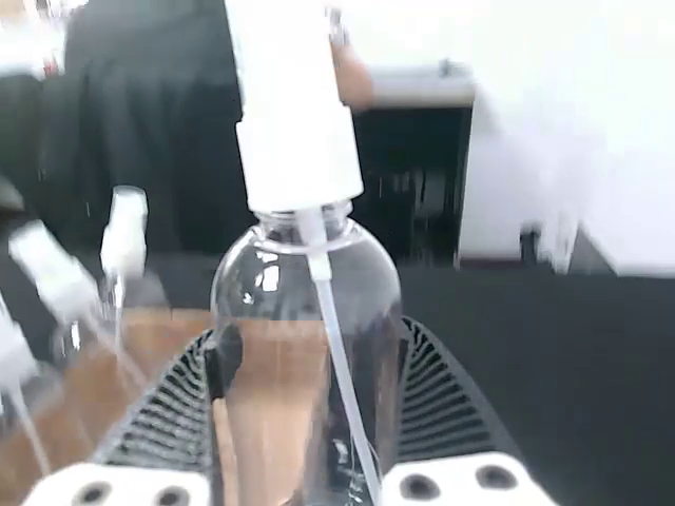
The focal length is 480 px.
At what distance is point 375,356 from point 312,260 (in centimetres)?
2.8

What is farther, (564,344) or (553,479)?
(564,344)

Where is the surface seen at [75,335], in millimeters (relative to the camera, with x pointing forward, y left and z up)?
(250, 133, -46)

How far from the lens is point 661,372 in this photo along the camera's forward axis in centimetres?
31.7

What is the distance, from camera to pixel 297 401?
111 millimetres

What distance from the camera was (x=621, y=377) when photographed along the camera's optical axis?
12.42 inches

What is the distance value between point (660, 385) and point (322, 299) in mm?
306

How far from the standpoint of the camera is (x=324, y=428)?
113 millimetres

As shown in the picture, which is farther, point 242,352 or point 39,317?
point 39,317

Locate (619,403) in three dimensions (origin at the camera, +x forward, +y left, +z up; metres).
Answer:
(0.300, -0.180, -0.097)

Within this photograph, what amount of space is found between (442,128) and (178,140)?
116.2 centimetres

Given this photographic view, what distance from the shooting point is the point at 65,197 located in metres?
0.69

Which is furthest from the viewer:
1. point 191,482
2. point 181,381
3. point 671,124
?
point 671,124

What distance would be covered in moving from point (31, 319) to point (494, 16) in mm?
1555

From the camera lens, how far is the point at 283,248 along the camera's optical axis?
0.352ft

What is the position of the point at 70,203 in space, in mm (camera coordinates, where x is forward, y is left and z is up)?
(693, 375, 63)

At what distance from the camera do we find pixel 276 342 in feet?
0.35

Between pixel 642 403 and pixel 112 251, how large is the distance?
0.33 m

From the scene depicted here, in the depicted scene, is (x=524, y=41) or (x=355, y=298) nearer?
(x=355, y=298)

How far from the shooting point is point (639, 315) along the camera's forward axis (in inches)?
14.11

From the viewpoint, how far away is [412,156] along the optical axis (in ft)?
5.55

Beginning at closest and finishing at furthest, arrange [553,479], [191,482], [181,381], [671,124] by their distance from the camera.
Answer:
[191,482] < [181,381] < [553,479] < [671,124]

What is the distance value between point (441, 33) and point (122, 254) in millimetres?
1679
